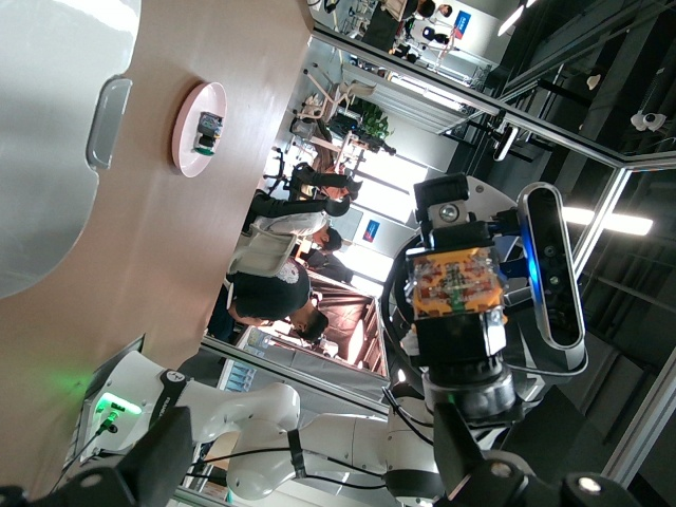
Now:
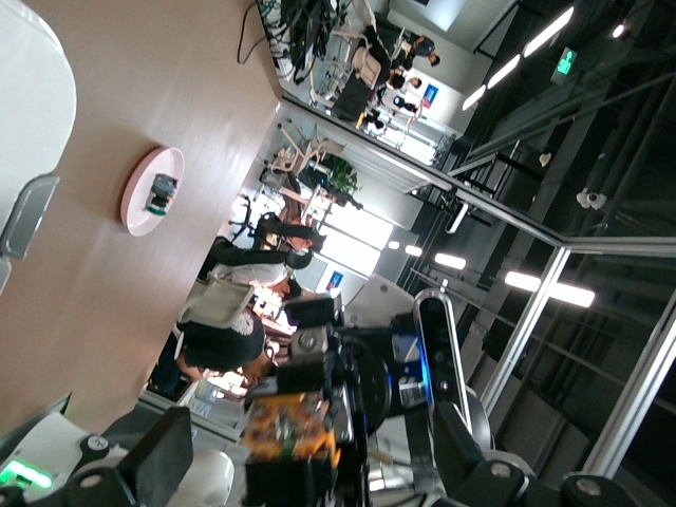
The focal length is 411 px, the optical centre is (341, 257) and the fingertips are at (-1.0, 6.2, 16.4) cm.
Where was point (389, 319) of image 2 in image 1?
[490, 217]
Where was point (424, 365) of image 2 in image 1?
[531, 260]
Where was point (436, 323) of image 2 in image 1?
[545, 217]
